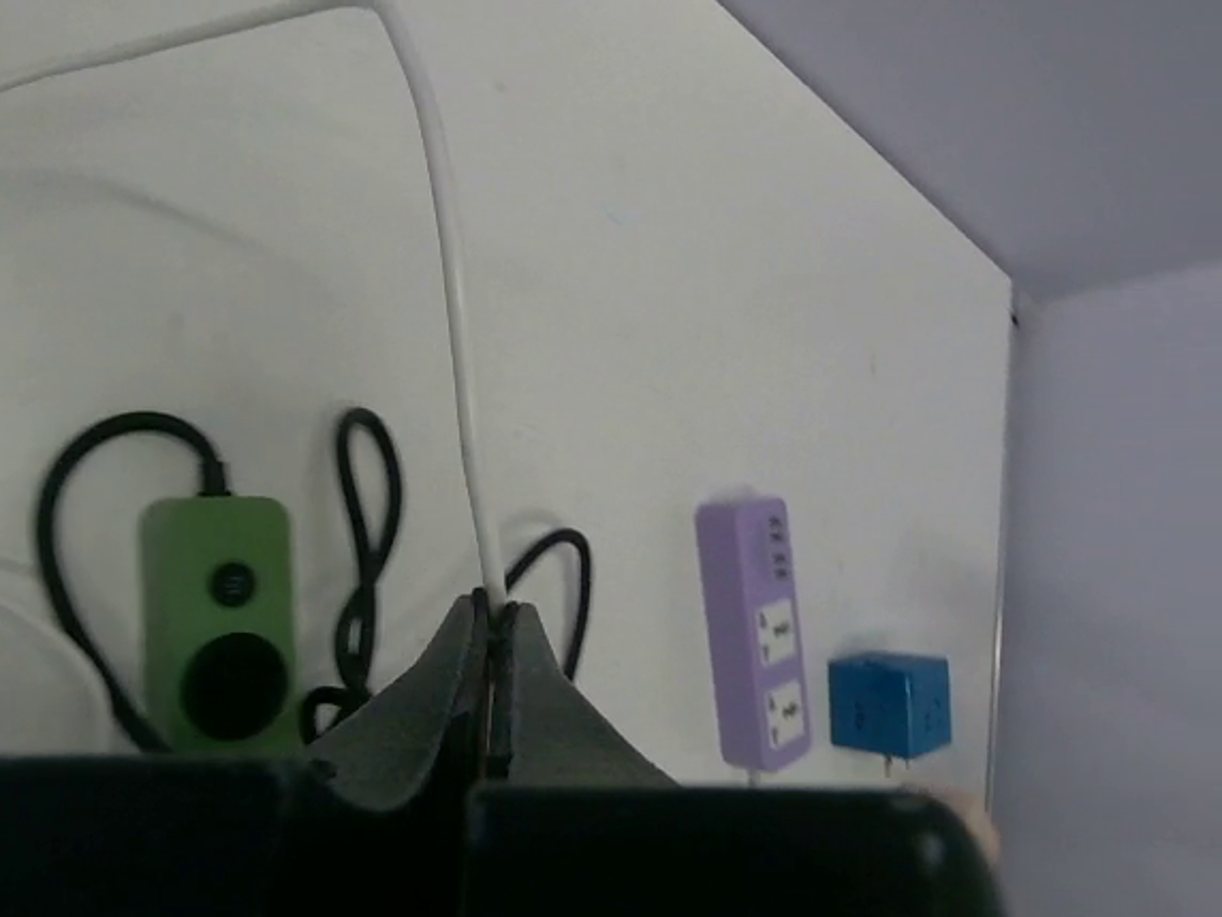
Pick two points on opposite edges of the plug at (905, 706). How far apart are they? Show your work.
Real span ≈ 7.9 cm
Opposite edges: (829, 706), (951, 706)
Span in pixels = 951 − 829 = 122 px
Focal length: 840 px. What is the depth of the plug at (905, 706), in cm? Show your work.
Distance = focal length × real span / span in pixels = 840 × 7.9 / 122 = 54.4 cm
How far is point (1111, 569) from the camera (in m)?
0.763
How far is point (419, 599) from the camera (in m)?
0.370
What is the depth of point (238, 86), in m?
0.324
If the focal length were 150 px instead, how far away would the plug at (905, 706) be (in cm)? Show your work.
Distance = focal length × real span / span in pixels = 150 × 7.9 / 122 = 9.7 cm
